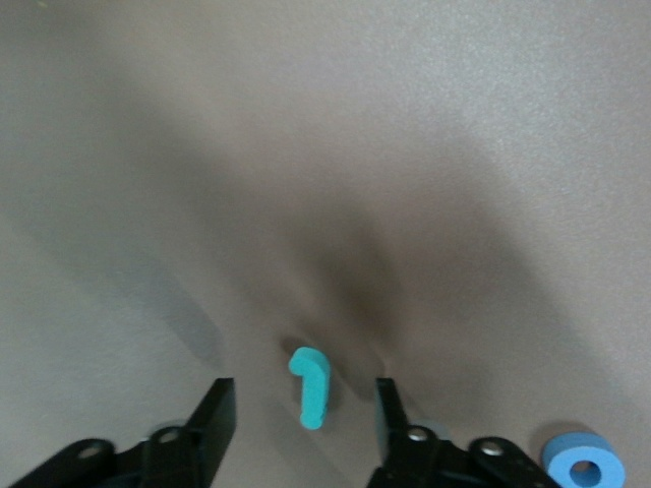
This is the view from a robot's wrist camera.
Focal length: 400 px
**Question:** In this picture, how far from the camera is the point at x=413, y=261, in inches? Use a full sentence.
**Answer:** The camera sees the point at x=413, y=261 at a depth of 5.6 in.

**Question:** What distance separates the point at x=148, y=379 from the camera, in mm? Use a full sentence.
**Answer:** The distance from the camera to the point at x=148, y=379 is 182 mm.

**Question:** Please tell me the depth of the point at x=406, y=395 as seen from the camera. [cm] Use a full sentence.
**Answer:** The z-distance from the camera to the point at x=406, y=395 is 15.7 cm.

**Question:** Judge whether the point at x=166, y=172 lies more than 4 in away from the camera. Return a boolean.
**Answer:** True

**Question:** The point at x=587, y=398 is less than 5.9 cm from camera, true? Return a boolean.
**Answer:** False

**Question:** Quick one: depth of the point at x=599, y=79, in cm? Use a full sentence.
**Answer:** In camera coordinates, the point at x=599, y=79 has a depth of 11.6 cm.

